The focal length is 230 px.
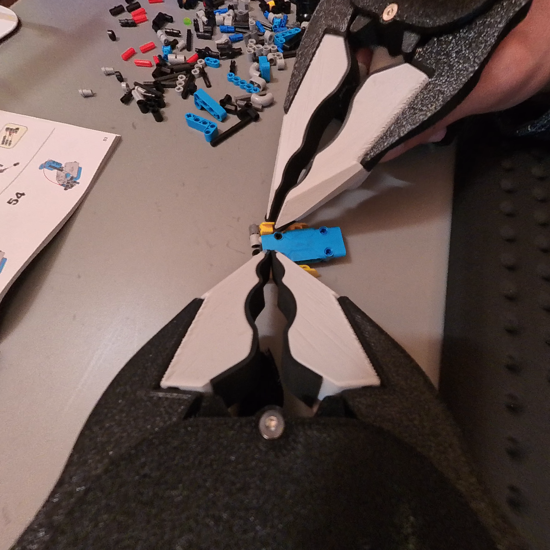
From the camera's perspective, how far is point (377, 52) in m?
0.12

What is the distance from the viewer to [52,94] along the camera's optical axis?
8.56 inches

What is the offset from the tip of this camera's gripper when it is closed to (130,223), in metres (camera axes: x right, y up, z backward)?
(-0.111, 0.025, -0.024)

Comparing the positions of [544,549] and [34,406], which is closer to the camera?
[544,549]

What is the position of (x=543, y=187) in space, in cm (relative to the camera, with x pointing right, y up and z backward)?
(20.3, 6.7, -17.5)

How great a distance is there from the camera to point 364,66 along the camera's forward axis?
13.2cm

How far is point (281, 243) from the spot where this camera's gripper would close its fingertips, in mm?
11

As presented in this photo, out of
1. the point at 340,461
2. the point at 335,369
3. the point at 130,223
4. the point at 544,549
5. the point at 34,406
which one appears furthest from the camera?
the point at 130,223

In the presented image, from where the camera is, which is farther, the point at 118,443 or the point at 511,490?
the point at 511,490

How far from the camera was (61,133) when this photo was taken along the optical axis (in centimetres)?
20.0

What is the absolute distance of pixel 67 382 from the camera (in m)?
0.14

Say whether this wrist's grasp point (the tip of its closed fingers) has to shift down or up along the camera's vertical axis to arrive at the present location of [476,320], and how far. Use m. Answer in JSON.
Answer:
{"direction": "down", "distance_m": 0.043}

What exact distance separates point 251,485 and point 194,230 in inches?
6.43

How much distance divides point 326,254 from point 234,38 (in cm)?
26.7

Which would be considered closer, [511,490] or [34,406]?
[511,490]

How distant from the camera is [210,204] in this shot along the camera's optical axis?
18.5cm

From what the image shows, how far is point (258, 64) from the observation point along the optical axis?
0.761ft

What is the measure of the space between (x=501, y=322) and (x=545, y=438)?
6.0 centimetres

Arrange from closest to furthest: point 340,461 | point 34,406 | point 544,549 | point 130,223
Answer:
point 340,461, point 544,549, point 34,406, point 130,223

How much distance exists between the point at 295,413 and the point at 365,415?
3.79 inches

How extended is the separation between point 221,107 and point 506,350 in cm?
27.8

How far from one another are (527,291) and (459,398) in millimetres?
83

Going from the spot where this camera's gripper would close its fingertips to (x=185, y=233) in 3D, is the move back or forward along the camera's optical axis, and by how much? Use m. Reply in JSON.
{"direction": "forward", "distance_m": 0.023}

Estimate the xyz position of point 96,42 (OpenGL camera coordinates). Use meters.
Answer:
(-0.188, 0.246, -0.244)

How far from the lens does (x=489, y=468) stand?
11.7 cm

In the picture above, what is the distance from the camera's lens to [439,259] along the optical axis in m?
0.18

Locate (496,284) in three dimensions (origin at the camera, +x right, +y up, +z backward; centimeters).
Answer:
(14.3, -0.6, -14.9)
